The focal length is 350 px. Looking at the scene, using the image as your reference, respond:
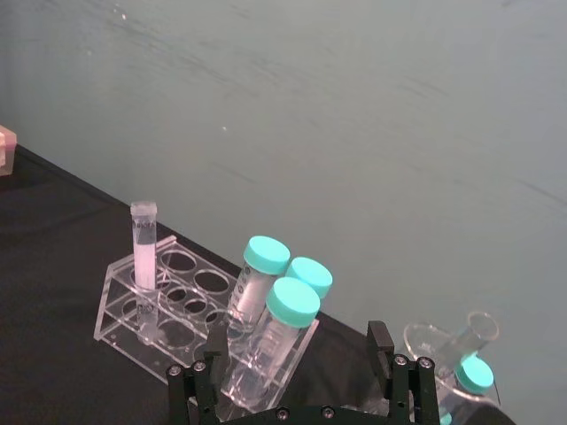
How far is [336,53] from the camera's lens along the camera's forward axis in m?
0.660

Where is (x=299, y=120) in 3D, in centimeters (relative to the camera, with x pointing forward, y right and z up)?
(72.2, 3.6, 19.2)

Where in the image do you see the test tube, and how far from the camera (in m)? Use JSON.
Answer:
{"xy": [143, 258], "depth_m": 0.258}

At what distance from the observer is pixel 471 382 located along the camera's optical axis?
0.762 feet

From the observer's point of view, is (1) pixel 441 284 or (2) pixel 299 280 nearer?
(2) pixel 299 280

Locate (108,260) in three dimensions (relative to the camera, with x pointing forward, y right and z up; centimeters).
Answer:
(37.2, -18.6, -5.1)

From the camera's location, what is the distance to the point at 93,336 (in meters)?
0.285

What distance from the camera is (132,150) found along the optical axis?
2.868 ft

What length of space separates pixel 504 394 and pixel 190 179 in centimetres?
85.2

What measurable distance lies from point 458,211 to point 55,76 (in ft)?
3.270

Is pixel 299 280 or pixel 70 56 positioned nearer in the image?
pixel 299 280

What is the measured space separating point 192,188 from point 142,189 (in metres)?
0.152

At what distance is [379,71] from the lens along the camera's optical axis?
642 millimetres

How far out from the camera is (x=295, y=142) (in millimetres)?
739

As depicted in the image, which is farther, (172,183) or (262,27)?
(172,183)

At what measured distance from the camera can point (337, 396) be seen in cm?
31.9

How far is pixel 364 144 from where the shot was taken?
0.691 meters

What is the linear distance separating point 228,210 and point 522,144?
0.608m
